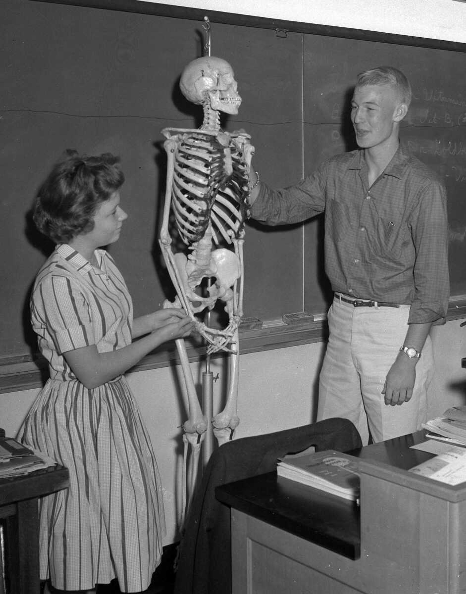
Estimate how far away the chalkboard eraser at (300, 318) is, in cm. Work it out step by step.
Edges: (282, 320), (313, 316)
Physical size ≈ 14.5 cm
Size in pixels = √((313 − 282)² + (320 − 316)²) = 31 px
Focal length ≈ 720 px
Depth = focal length × physical size ÷ size in pixels = 720 × 14.5 ÷ 31 = 336.8 cm
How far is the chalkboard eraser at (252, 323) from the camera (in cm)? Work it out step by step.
Edges: (239, 325), (262, 323)
Physical size ≈ 10.4 cm
Size in pixels = √((262 − 239)² + (325 − 323)²) = 23 px
Depth = focal length × physical size ÷ size in pixels = 720 × 10.4 ÷ 23 = 325.6 cm
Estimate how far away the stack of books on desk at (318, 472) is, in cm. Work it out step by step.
Edges: (277, 462), (359, 491)
Physical size ≈ 22.9 cm
Size in pixels = √((359 − 277)² + (491 − 462)²) = 87 px
Depth = focal length × physical size ÷ size in pixels = 720 × 22.9 ÷ 87 = 189.5 cm
